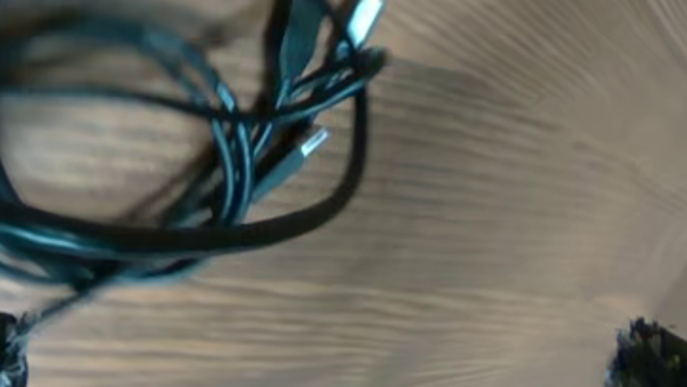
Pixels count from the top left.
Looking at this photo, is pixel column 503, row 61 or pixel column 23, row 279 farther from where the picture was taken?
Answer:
pixel column 503, row 61
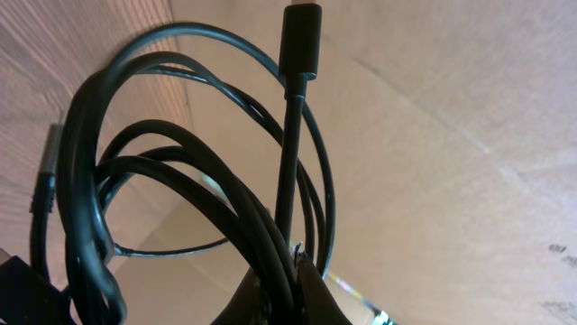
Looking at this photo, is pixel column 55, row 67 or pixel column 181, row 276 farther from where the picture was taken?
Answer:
pixel column 181, row 276
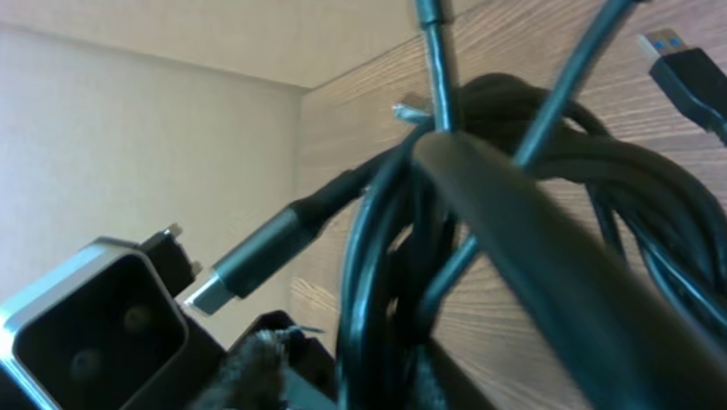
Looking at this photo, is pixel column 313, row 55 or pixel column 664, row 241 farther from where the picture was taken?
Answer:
pixel column 313, row 55
